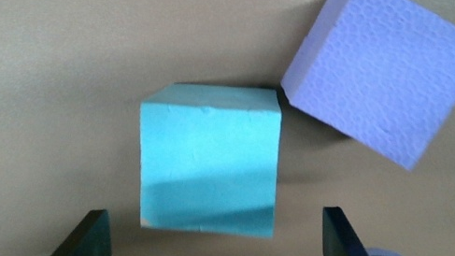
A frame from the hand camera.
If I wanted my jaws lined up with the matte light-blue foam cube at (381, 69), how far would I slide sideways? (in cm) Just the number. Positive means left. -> -6.7
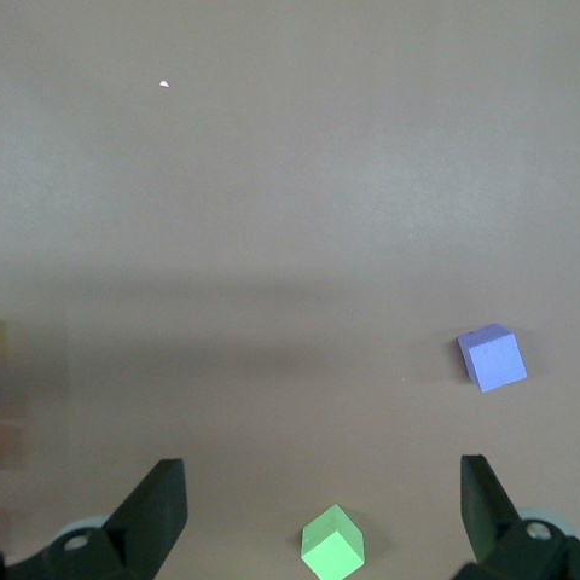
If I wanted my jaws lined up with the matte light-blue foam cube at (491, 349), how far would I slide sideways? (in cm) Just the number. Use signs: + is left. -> -17.8
